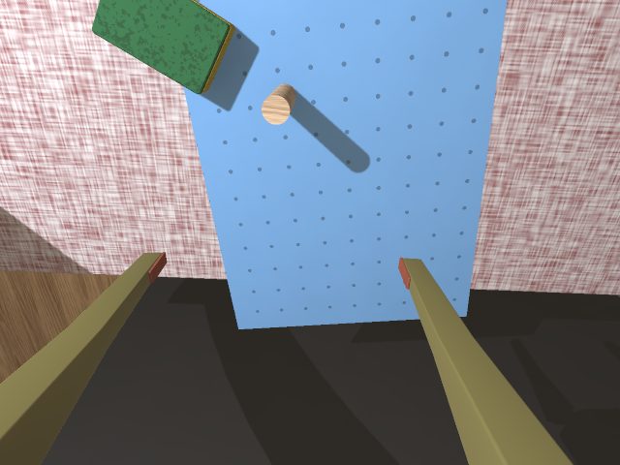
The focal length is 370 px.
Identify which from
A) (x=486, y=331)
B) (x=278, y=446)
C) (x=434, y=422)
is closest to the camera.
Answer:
(x=278, y=446)

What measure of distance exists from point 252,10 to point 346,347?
0.634 metres

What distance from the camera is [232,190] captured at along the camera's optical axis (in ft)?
1.151

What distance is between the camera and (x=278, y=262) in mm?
386

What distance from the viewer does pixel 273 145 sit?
0.331 metres

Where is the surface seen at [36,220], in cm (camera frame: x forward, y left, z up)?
(36.9, 27.4, 1.2)

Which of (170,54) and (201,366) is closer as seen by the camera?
(170,54)

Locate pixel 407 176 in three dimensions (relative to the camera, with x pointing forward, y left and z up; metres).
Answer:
(0.341, -0.090, 0.052)

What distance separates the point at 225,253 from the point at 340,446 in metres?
0.384

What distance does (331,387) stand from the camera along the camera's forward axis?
0.666m

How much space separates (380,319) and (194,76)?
1.005 feet

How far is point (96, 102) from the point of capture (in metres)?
0.317

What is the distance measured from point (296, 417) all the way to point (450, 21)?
1.918 ft

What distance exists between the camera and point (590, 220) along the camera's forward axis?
358 millimetres

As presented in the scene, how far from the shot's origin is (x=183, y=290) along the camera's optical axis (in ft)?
2.983

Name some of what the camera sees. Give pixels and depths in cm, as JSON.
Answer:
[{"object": "sponge", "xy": [168, 37], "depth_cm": 27.0}, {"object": "cylinder", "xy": [279, 105], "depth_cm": 24.0}]

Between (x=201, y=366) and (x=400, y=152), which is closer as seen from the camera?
(x=400, y=152)

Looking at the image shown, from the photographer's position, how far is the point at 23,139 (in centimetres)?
33.3
